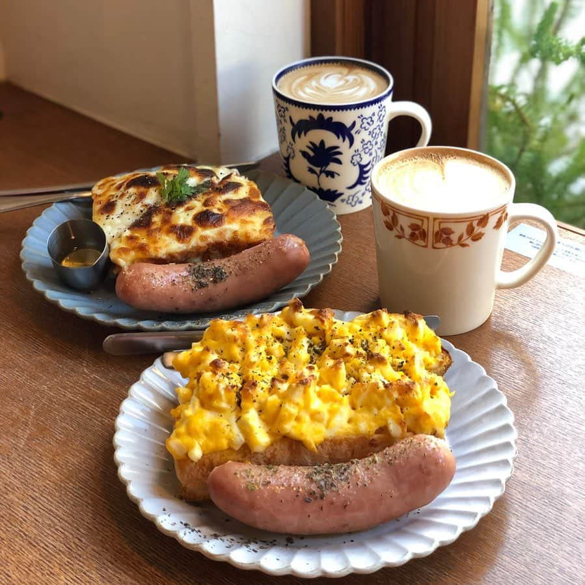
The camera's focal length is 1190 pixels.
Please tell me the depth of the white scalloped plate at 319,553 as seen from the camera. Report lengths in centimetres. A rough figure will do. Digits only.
60
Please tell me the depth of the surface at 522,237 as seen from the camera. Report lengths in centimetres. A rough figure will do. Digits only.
89
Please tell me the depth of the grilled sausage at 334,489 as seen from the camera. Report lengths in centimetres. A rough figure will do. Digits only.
59
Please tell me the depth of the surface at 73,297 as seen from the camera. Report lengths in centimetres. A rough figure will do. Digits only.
79
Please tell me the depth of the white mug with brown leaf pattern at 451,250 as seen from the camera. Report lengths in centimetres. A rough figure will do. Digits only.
73
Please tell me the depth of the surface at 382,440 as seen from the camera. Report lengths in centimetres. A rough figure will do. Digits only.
62
